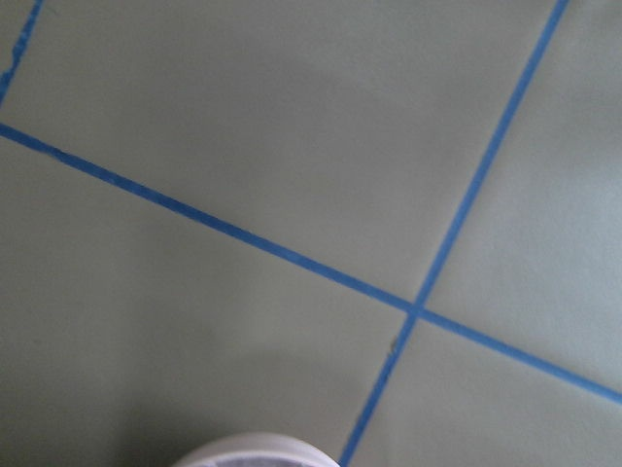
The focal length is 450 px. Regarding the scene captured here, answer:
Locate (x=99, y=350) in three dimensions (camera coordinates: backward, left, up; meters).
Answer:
(-0.388, 0.184, -0.103)

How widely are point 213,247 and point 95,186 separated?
0.11 m

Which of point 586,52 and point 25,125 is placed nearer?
point 25,125

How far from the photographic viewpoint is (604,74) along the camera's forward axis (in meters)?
0.41

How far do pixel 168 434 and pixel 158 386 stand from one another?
0.04 meters

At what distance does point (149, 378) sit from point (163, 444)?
0.196ft

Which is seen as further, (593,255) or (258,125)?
(593,255)

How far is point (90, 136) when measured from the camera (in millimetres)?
379

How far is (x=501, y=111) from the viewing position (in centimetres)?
40.0

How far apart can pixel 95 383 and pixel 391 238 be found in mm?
287

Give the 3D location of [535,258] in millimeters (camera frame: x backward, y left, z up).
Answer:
(-409, -204, -24)

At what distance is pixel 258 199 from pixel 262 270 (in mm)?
62

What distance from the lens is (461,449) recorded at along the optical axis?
16.26 inches

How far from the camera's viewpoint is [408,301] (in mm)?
404

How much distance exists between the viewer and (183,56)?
38.1cm

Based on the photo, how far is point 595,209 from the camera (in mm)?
411

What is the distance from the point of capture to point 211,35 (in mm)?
382

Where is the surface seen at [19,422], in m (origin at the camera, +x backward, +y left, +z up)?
(-0.386, 0.253, -0.165)

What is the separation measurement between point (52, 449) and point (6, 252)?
0.17 m

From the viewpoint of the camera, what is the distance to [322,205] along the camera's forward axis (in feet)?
1.29

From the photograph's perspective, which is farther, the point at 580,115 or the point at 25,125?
the point at 580,115
